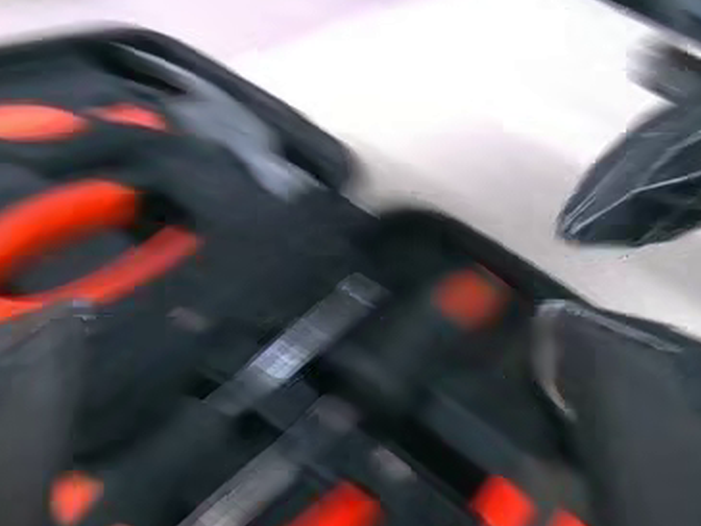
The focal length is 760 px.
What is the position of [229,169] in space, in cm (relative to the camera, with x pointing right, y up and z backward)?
(-3.8, 2.9, -23.5)

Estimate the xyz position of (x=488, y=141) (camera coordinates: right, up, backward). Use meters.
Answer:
(0.066, 0.059, -0.379)

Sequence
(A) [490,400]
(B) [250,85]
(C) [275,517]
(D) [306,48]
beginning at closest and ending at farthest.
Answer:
(C) [275,517] < (A) [490,400] < (B) [250,85] < (D) [306,48]

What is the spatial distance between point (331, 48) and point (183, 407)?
27.2cm

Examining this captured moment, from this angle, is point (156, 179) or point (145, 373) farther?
point (156, 179)

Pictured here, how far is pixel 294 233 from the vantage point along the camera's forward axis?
0.22 m

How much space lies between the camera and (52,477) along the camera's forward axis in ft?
0.27

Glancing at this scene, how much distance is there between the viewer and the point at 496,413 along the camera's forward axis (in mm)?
195

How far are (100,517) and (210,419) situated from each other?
0.113 feet

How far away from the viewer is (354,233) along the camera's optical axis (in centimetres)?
23.1

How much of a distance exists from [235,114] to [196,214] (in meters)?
0.07

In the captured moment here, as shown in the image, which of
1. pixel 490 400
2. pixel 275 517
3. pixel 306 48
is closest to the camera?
pixel 275 517

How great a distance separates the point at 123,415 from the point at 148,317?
0.03m

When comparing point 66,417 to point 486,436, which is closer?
point 66,417

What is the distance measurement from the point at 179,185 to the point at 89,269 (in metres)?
0.04

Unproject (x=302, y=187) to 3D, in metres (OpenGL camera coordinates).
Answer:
(-0.016, 0.024, -0.240)

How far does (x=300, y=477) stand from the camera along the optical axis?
164 millimetres

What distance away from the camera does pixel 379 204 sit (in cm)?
30.5

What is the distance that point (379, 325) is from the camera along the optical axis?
203 millimetres

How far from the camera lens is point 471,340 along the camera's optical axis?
0.21 m

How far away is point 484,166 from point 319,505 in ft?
0.75

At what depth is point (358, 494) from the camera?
0.17 meters

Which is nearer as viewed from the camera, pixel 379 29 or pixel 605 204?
pixel 605 204
